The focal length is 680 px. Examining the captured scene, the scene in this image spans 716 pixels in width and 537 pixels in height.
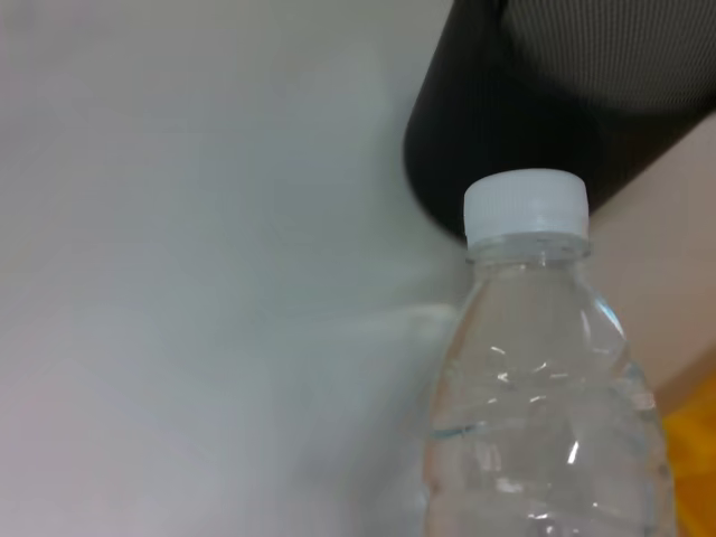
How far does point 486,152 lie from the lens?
0.199m

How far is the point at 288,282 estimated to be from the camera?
9.75 inches

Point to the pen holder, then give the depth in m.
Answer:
(559, 101), 0.164 m

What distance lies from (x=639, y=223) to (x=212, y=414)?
18.0 centimetres

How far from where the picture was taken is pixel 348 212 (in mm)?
258

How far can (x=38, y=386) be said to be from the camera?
227 mm

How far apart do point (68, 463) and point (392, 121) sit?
0.557ft

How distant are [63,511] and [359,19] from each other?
0.701 ft

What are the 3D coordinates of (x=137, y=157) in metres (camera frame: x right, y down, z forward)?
(-0.085, -0.042, 0.254)

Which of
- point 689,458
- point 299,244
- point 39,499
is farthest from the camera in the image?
point 299,244

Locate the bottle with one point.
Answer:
(526, 213)

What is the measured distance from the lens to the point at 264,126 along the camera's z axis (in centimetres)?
26.4

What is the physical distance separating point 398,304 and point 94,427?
112 millimetres

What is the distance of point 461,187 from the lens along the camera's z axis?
0.733 feet

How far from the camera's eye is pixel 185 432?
228 mm

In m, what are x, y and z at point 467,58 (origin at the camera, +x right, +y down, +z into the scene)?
(0.027, -0.056, 0.180)

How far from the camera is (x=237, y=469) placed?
22.7cm

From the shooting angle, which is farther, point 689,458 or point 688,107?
point 689,458

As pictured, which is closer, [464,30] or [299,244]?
[464,30]
